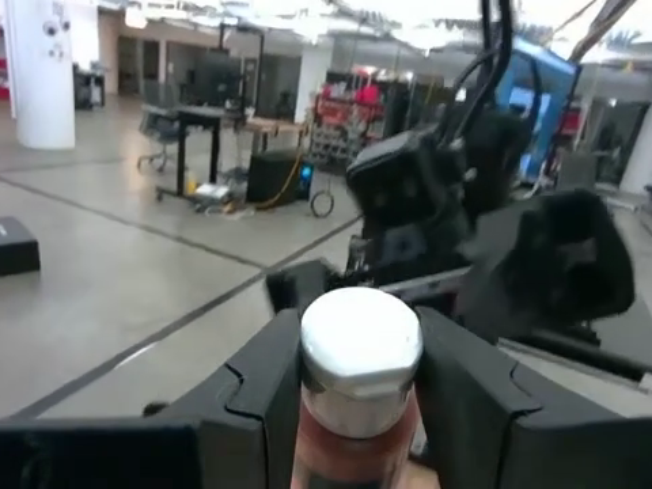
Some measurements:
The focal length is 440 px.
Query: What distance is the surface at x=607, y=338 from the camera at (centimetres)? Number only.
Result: 102.2
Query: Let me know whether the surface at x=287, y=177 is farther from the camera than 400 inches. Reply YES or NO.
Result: NO.
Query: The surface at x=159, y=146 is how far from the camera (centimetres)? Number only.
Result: 631.4
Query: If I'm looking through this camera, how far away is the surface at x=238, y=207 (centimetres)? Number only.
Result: 469.5
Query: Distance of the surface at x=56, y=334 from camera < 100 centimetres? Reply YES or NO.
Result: NO.
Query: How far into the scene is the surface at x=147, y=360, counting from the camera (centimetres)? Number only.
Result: 215.8
